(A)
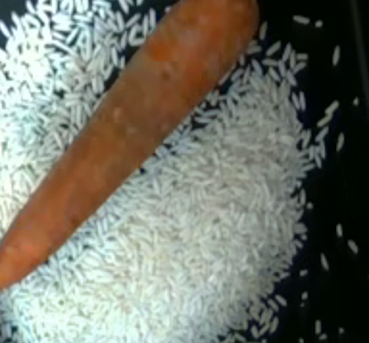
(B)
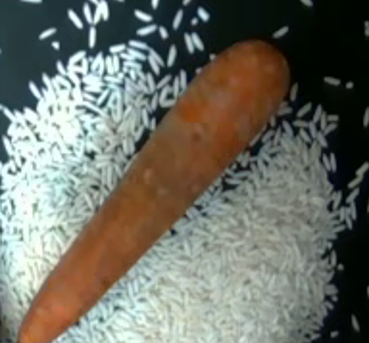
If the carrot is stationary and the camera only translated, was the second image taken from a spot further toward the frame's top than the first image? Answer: yes
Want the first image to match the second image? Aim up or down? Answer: up
